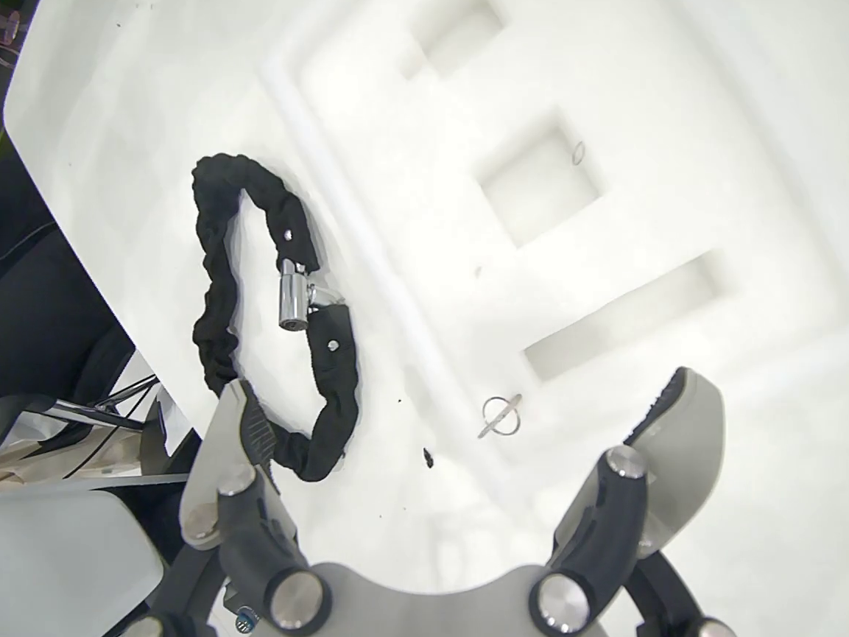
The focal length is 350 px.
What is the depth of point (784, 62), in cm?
12.8
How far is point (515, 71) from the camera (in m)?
0.168
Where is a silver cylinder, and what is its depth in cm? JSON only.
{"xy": [295, 299], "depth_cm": 23.5}
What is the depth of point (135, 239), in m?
0.326
